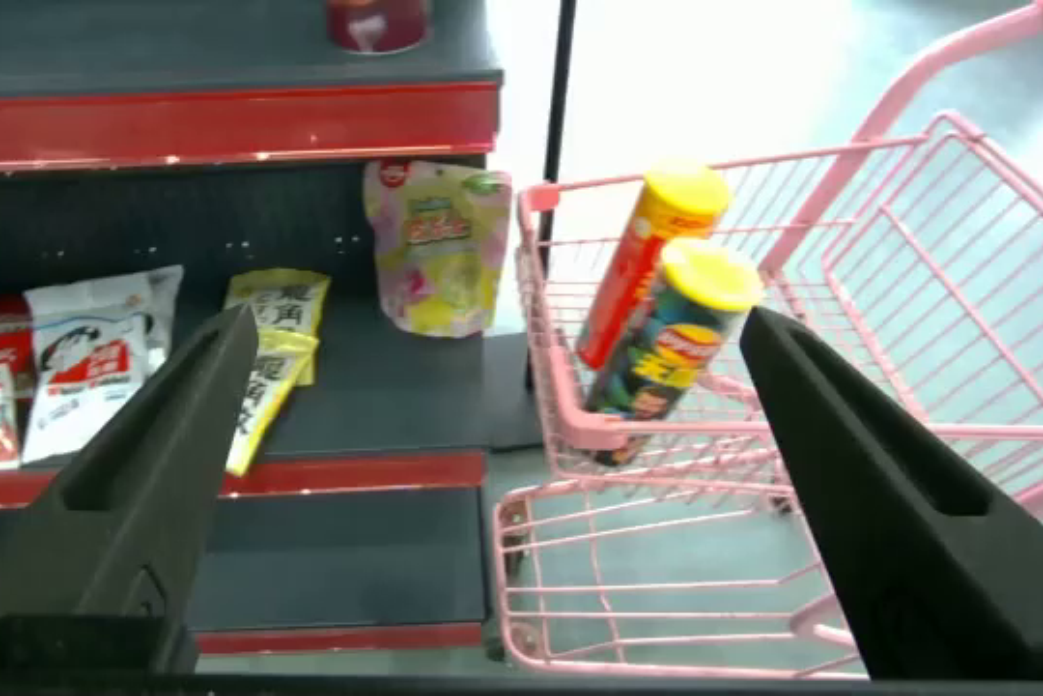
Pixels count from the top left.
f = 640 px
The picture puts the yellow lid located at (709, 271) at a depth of 0.42 m.
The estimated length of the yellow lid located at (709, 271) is 0.07 m.
